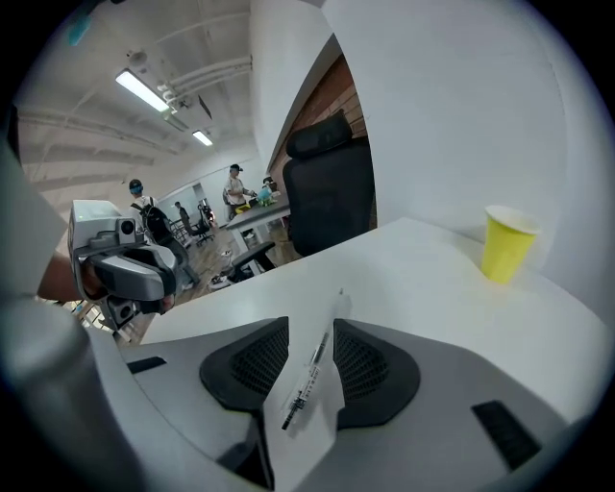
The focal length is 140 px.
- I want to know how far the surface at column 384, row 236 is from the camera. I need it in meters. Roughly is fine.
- Roughly 0.26m
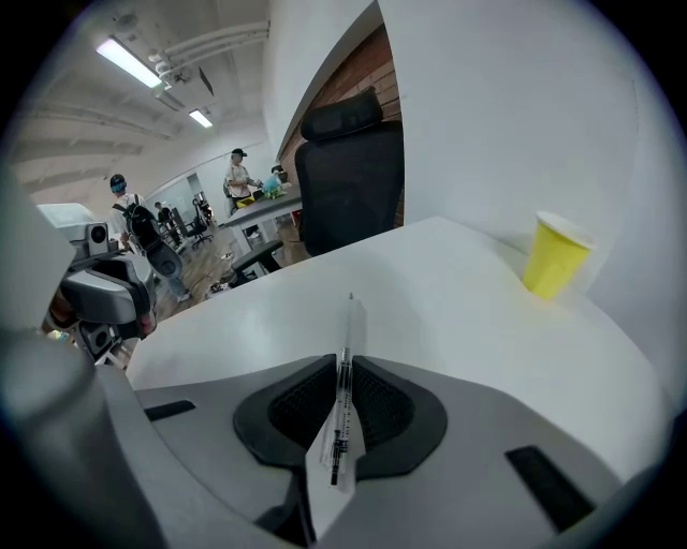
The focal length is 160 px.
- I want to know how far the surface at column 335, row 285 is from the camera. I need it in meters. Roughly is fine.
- Roughly 0.18m
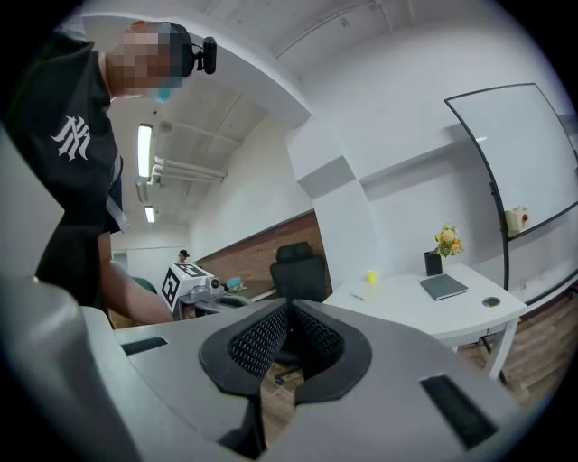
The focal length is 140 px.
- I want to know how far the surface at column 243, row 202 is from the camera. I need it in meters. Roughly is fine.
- Roughly 1.94m
